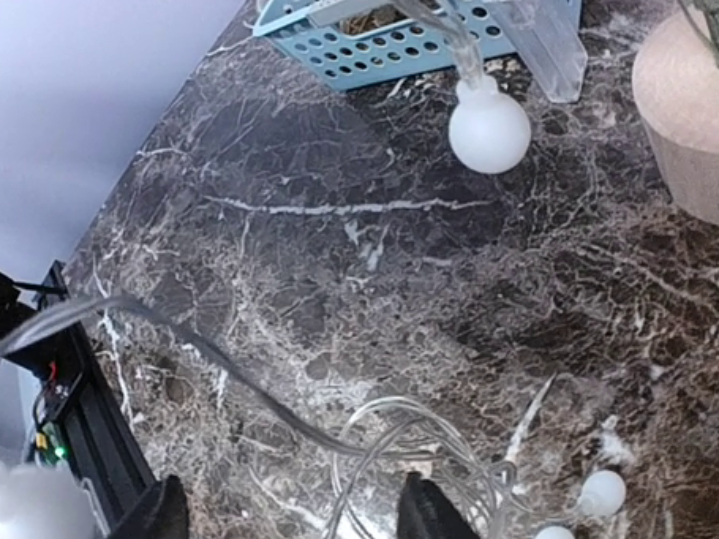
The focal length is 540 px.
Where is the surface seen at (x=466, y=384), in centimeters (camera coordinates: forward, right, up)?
(22.5, 4.6, -4.9)

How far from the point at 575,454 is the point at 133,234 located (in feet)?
1.568

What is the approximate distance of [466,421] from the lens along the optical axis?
21.7 cm

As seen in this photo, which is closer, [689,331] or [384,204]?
[689,331]

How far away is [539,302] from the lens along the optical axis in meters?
0.221

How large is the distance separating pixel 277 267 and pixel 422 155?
11.6 centimetres

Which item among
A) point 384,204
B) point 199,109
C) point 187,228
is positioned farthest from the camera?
point 199,109

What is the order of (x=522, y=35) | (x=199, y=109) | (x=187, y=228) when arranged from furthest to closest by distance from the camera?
(x=199, y=109) → (x=187, y=228) → (x=522, y=35)

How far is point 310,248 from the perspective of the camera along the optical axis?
0.332 m

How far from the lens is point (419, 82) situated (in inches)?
13.42

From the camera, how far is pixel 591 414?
0.608 ft

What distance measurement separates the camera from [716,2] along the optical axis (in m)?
0.129

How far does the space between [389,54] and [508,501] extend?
26.7 centimetres

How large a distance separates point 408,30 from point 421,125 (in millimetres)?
58

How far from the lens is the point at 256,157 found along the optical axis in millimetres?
431

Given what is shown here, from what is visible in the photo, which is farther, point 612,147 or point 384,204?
point 384,204

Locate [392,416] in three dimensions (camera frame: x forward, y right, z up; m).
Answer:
(0.240, 0.016, -0.066)

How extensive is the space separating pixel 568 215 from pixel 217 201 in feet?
0.992

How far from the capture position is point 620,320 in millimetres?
194

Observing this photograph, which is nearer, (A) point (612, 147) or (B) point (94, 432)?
(A) point (612, 147)

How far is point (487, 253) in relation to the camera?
0.249m

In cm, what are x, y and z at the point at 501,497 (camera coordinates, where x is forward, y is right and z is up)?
(19.1, 5.6, -8.7)

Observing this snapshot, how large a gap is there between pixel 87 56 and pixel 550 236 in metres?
0.645
